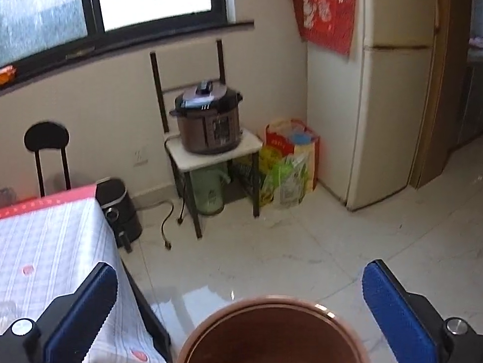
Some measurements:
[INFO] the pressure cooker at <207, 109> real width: 27cm.
